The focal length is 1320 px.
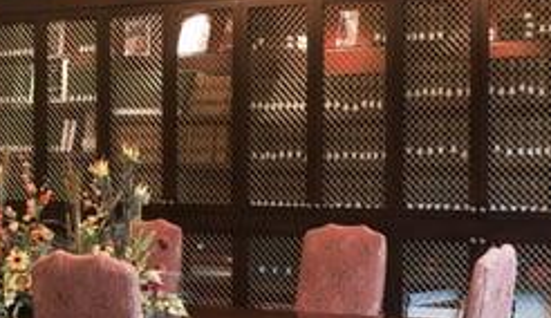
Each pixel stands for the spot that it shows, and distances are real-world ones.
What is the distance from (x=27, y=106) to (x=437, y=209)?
2876 millimetres

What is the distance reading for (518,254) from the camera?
267 inches

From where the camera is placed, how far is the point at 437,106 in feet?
23.0

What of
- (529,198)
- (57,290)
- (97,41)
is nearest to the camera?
(57,290)

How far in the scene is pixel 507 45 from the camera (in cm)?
686

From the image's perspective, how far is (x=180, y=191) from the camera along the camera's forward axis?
776 cm

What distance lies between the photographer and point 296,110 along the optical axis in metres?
7.41

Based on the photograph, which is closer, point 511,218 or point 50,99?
point 511,218

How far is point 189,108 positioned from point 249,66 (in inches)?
18.6

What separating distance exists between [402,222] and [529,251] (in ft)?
2.32

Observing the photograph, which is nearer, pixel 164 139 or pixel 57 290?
pixel 57 290

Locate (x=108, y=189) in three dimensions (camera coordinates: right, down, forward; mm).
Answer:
(-651, 118, 5162)

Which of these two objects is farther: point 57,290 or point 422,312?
point 422,312

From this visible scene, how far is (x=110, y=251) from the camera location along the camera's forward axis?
5.07 meters

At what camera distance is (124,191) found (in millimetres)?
5122

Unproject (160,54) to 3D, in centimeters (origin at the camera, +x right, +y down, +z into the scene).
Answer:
(-68, -62, 787)

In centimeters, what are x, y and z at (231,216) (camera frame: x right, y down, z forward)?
(-25, 33, 757)

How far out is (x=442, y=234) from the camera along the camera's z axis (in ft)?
22.9

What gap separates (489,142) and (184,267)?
2.01 meters

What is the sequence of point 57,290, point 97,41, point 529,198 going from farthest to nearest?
point 97,41 → point 529,198 → point 57,290

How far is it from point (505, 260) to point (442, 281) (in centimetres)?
247

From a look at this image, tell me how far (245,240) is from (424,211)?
3.63 feet

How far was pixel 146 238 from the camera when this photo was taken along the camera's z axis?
16.8ft
